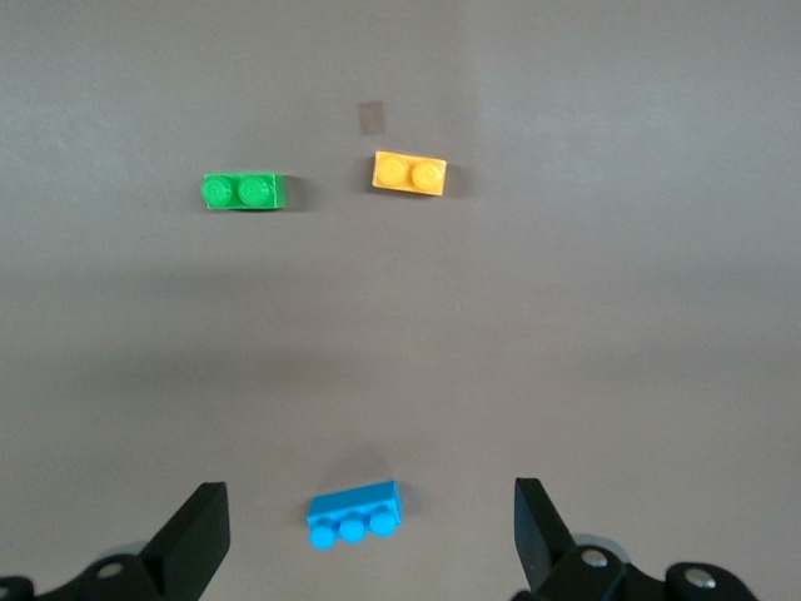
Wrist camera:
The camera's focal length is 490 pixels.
Q: What would the blue brick measure tip to tip?
A: about 9.9 cm
Q: What would the yellow block measure tip to tip?
A: about 6.1 cm
Q: Estimate depth: the blue brick.
A: about 50.4 cm
Q: Estimate the yellow block's real width, not how big it looks in the image.
A: about 3.1 cm
Q: Is the blue brick's width bigger than 4.5 cm? Return a boolean.
A: true
Q: What depth does the camera see the yellow block at?
A: about 42.5 cm
